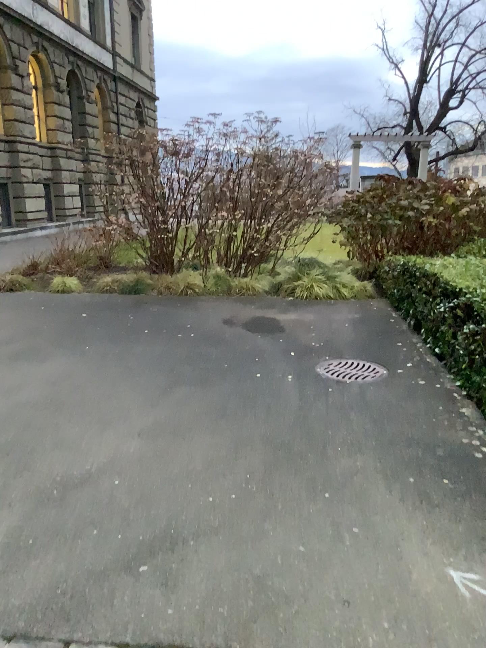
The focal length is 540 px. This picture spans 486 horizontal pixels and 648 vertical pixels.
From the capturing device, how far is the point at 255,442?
134 inches

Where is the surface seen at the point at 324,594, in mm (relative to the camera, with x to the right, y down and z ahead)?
(320, 1084, 2098)

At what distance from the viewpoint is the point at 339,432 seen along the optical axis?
355 cm

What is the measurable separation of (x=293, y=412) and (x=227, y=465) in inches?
35.8

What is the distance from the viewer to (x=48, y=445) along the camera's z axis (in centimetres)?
330

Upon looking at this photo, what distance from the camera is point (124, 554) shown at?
232 cm

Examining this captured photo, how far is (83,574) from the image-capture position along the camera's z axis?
2.19m

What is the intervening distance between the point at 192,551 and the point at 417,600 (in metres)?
0.94

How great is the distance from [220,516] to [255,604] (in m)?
0.60

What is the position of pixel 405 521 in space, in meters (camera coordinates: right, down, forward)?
(0.78, 0.98, 2.57)

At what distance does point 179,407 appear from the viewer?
3930 mm

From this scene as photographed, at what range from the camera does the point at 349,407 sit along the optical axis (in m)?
3.97

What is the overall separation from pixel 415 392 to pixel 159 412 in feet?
6.57

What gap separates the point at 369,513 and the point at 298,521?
0.36 meters

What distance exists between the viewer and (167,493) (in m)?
2.81

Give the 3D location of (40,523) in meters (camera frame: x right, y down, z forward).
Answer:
(-0.95, 0.97, 2.53)

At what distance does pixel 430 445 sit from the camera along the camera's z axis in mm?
3354
